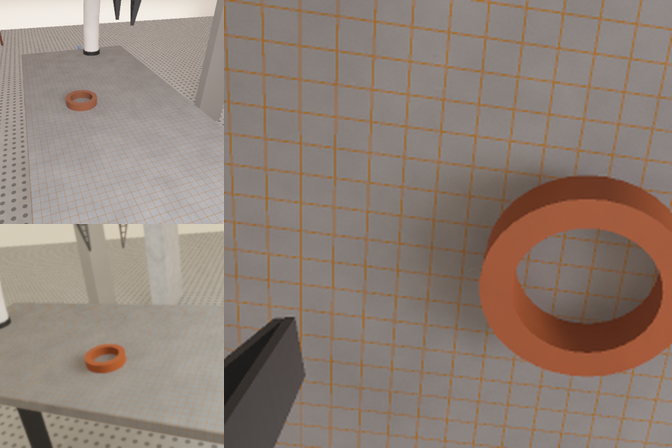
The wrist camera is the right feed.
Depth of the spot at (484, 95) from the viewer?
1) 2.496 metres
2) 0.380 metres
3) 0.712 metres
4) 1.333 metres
2)
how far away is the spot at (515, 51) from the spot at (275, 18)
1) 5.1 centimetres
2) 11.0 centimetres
2)
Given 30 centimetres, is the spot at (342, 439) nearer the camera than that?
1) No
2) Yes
1)
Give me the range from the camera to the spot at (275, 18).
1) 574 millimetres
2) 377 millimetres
2)
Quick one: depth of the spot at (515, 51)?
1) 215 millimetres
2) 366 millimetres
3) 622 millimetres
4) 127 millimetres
2)
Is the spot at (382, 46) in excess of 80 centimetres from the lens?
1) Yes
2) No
2)
